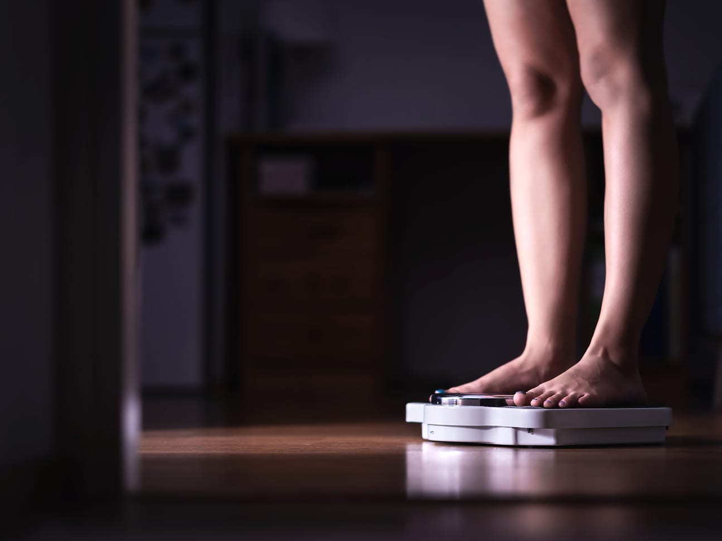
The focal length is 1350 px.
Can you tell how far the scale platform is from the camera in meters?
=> 1.62 meters
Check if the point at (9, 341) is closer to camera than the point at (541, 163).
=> yes
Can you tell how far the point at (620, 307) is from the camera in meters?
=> 1.70 meters
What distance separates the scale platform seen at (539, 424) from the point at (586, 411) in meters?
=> 0.06 meters
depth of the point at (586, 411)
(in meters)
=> 1.64 meters
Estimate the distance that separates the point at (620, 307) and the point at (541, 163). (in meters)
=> 0.24 meters
